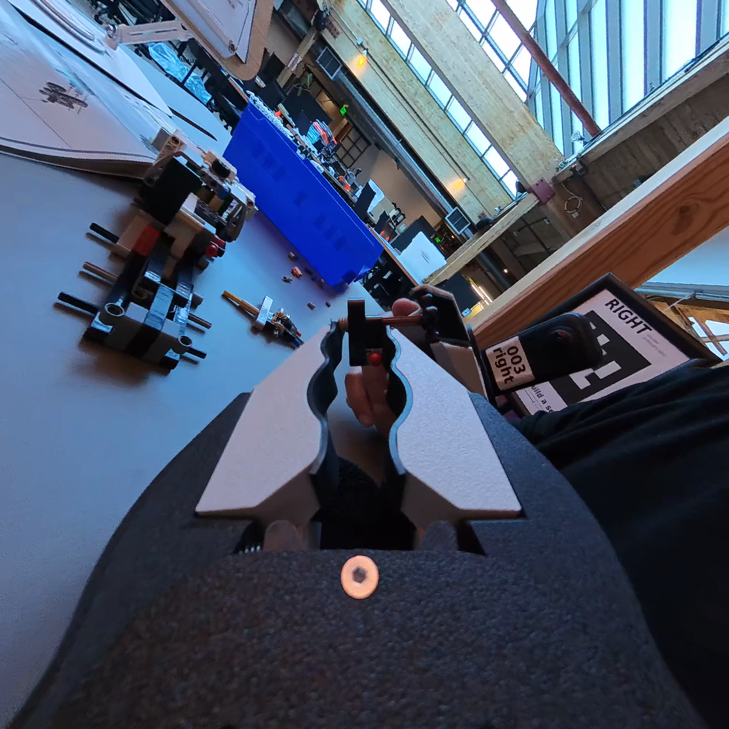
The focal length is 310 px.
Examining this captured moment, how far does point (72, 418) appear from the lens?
4.78 inches

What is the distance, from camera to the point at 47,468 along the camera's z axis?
10.7 cm

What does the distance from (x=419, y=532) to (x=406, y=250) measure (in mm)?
4308

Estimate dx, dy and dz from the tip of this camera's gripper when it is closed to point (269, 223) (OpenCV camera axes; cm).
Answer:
(-15.4, -21.5, 34.4)

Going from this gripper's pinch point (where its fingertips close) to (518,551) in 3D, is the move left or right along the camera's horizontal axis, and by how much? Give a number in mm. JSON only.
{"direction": "right", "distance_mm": 29}

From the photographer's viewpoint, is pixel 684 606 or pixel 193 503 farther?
pixel 684 606

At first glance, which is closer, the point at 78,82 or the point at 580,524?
the point at 580,524

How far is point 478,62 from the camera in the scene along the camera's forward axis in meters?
4.389

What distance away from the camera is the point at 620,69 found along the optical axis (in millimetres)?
3888

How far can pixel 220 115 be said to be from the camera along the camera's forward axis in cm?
288.2

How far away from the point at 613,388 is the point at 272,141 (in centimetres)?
72.3

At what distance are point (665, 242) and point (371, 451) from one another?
0.938m

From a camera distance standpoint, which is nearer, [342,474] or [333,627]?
[333,627]

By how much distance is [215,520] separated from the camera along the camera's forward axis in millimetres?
62

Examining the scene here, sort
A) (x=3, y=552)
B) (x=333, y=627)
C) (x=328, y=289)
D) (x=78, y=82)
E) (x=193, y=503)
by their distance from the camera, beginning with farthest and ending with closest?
(x=328, y=289) > (x=78, y=82) > (x=3, y=552) > (x=193, y=503) > (x=333, y=627)

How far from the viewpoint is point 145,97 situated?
41.8 centimetres

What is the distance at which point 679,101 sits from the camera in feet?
8.116

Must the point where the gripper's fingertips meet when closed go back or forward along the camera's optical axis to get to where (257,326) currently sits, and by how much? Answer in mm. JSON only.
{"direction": "forward", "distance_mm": 108}

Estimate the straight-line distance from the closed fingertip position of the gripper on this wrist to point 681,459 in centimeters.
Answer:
28.4

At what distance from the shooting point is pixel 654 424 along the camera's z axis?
28.2 cm

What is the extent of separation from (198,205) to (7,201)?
0.094 metres

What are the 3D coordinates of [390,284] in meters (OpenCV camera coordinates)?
(0.312, -0.941, 3.618)

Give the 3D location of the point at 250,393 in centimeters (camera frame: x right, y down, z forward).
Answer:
(-3.5, 0.9, 9.5)

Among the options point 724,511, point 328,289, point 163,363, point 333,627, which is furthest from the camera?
point 328,289

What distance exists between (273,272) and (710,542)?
0.443 metres

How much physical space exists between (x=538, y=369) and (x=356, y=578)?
0.789ft

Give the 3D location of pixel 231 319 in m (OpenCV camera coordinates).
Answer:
(-0.108, -0.036, 0.248)
